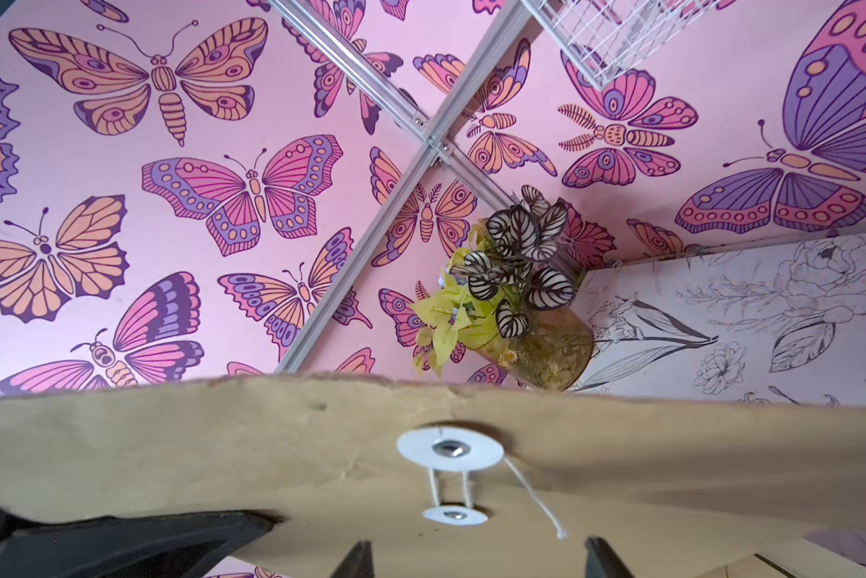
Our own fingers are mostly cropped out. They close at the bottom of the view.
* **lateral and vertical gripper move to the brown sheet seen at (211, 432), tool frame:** left: 6.0 cm / up: 3.2 cm
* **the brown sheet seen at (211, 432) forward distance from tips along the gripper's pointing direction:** 0.7 cm
